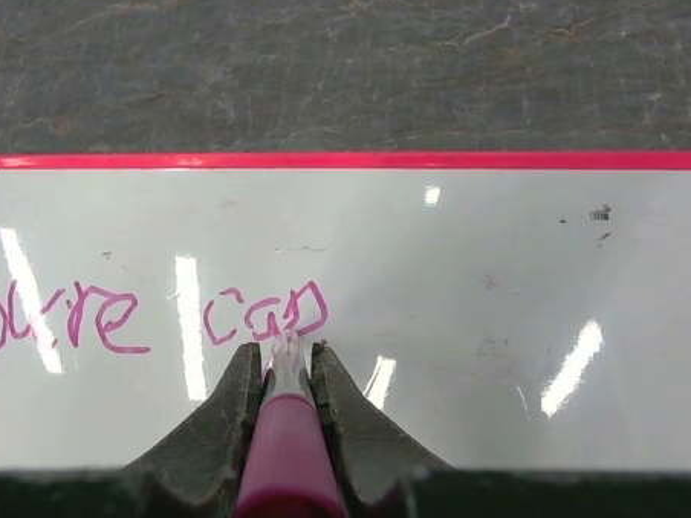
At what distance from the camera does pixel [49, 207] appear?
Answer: 238 mm
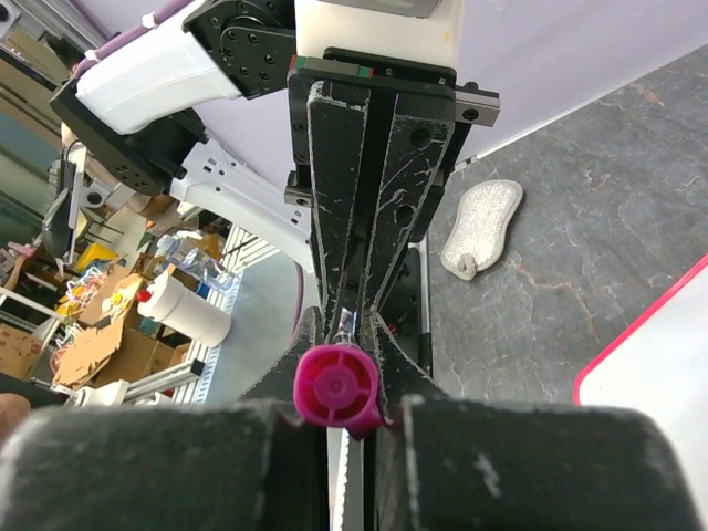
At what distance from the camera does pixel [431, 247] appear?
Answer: 633 mm
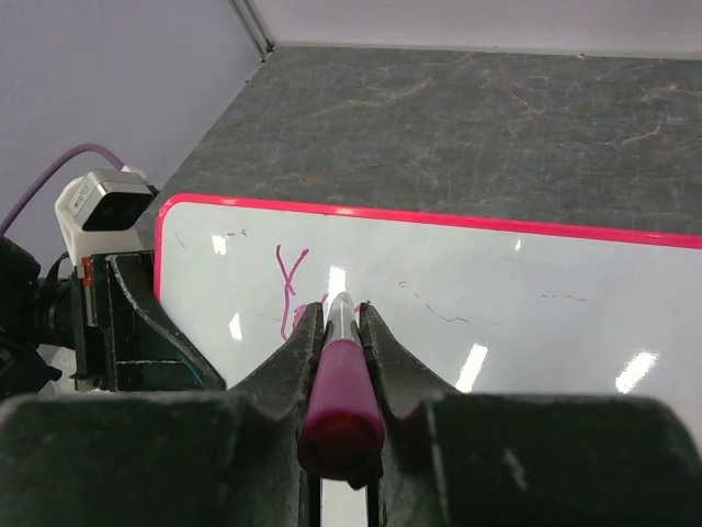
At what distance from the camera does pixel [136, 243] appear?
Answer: 340 mm
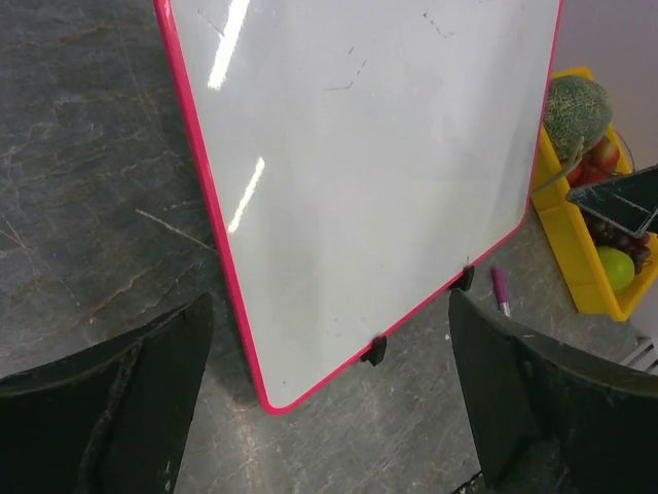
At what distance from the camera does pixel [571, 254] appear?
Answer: 589 mm
